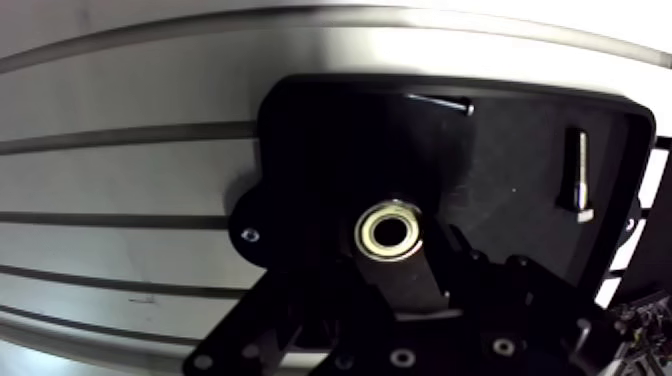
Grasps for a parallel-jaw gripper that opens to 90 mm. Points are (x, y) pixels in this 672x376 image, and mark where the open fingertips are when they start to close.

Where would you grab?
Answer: [[552, 172], [598, 168]]

